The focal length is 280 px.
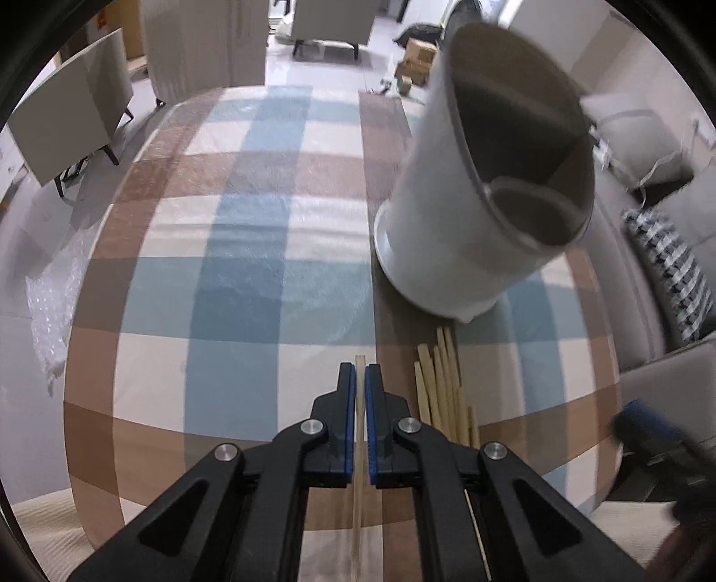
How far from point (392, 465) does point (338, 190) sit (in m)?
0.217

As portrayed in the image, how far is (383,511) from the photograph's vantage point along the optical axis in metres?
0.142

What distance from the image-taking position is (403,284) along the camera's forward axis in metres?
0.174

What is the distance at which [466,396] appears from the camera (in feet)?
0.596

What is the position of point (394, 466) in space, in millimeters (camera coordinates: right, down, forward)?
(10, 44, 65)

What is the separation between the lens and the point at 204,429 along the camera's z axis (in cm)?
14.0

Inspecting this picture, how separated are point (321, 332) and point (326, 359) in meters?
0.018

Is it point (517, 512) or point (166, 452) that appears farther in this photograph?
point (166, 452)

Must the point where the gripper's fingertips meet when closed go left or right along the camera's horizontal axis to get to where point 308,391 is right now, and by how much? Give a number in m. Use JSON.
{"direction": "left", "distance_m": 0.030}

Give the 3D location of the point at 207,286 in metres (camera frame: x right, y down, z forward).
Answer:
(-0.106, -0.013, 0.174)

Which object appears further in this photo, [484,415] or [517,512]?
[484,415]

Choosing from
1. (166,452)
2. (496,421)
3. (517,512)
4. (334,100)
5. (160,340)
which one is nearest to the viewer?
(517,512)

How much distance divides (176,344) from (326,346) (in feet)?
0.340

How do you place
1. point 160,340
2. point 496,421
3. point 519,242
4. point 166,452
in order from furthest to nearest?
1. point 496,421
2. point 160,340
3. point 166,452
4. point 519,242

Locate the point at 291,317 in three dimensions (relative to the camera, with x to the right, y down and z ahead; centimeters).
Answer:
(-4.4, 0.8, 17.9)

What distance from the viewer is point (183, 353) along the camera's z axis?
15.4 cm

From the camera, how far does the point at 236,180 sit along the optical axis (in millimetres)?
212

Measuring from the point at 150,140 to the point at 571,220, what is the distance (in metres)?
0.406

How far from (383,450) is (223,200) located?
22.0 cm

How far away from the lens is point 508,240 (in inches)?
4.17

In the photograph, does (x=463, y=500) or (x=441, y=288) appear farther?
(x=441, y=288)

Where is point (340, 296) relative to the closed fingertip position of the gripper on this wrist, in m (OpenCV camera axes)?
(-0.012, -0.041, 0.061)

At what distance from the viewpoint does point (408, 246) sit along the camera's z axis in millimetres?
154

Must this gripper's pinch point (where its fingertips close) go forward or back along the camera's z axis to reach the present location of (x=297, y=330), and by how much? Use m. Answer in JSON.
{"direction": "forward", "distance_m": 0.046}

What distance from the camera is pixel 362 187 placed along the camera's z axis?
0.769ft

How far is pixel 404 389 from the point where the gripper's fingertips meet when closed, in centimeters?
5.8

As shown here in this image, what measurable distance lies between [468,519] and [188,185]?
285 millimetres
